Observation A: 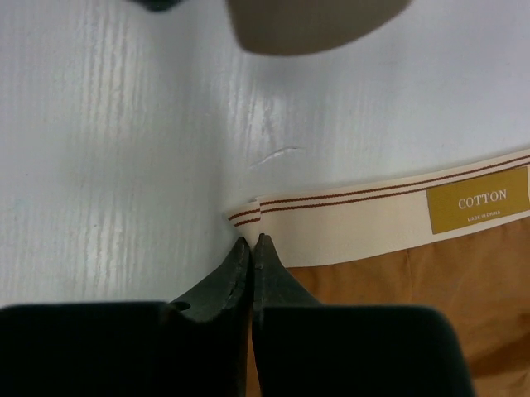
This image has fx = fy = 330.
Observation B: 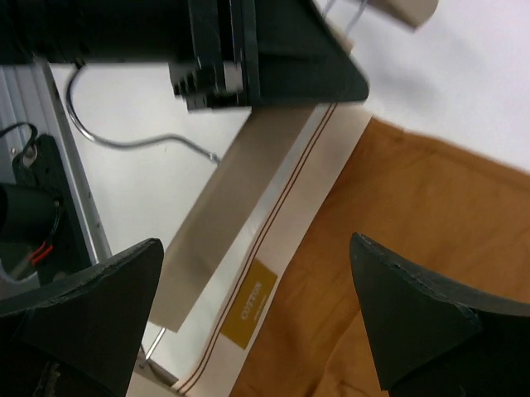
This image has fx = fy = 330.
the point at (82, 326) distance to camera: 85 mm
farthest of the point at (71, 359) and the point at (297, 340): the point at (297, 340)
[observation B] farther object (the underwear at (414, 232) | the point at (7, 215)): the point at (7, 215)
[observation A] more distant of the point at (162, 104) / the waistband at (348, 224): the waistband at (348, 224)
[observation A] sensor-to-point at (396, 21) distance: 149 mm
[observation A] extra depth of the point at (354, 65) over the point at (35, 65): 24 mm
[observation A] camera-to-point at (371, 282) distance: 165 mm
